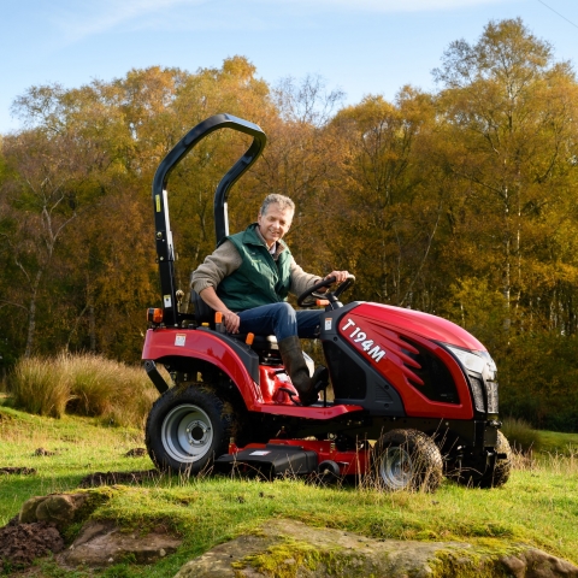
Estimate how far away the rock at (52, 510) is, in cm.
540.6
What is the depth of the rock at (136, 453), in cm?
986.7
